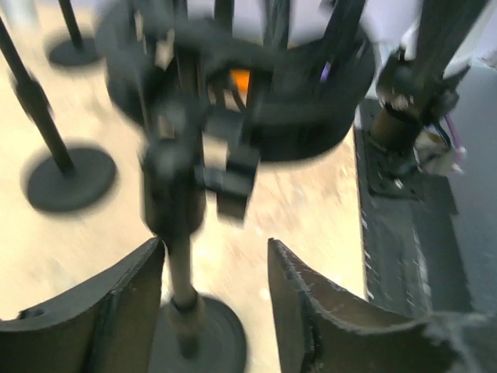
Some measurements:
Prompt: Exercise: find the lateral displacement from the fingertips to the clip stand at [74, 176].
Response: 184 mm left

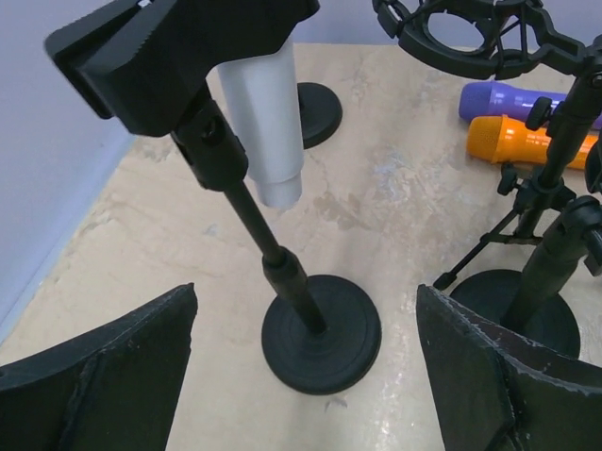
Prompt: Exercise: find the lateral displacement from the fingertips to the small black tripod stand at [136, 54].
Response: 44 mm left

